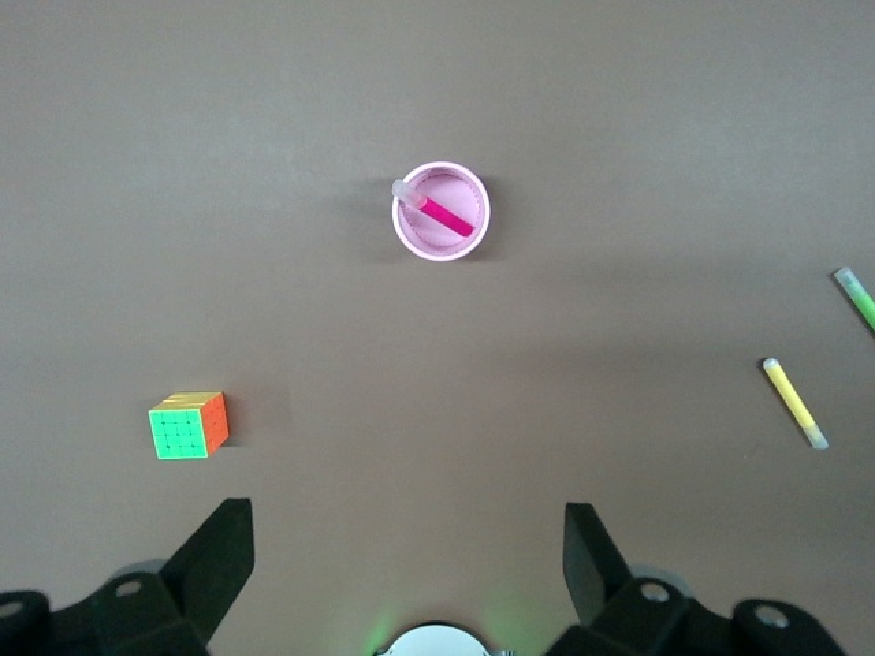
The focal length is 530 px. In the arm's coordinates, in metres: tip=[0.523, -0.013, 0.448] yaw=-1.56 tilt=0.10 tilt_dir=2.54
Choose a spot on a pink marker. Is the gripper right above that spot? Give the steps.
Pink marker: at (402, 190)
Going straight down, the gripper lands at: (454, 321)
Offset right in the picture: about -0.041 m
Offset up in the picture: about 0.135 m
Picture right, in the arm's axes = (cos(yaw), sin(yaw)) = (cos(-1.56), sin(-1.56)) = (0.011, -1.000)
Picture up, in the arm's axes = (-sin(yaw), cos(yaw)) = (1.000, 0.011)
Move = offset right * picture right + offset up * picture up = -0.041 * (0.011, -1.000) + 0.135 * (1.000, 0.011) = (0.135, 0.042) m
New position = tip + move = (0.523, -0.013) + (0.135, 0.042) = (0.658, 0.029) m
Distance to move = sqrt(0.135^2 + 0.042^2) = 0.141 m
Lined up (within 0.02 m)? 0.141 >= 0.02, so no
